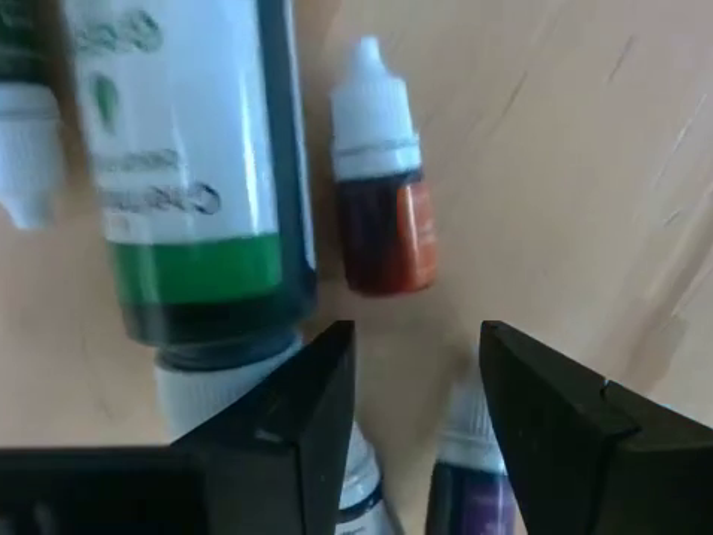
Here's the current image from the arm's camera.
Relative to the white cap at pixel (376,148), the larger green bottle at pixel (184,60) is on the left in the image.
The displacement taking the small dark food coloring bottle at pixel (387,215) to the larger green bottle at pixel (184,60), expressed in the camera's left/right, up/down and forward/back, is 28 millimetres left, 19 millimetres up and 24 millimetres back.
